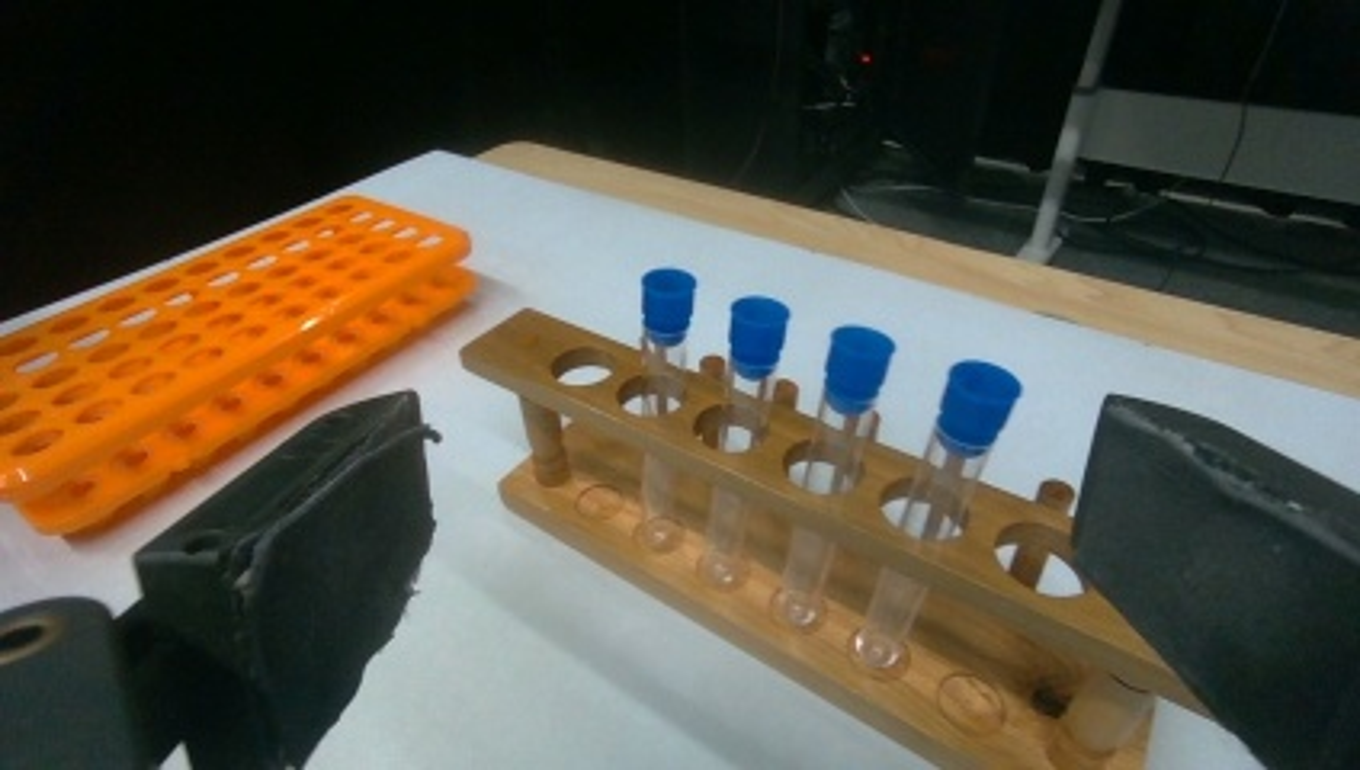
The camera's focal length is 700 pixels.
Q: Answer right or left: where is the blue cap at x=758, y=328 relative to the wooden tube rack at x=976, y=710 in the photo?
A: Left.
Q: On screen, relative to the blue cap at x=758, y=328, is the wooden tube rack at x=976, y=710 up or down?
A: Down.
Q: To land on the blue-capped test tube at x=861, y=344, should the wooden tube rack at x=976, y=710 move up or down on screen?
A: Up.
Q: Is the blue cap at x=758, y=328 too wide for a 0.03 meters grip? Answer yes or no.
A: No.
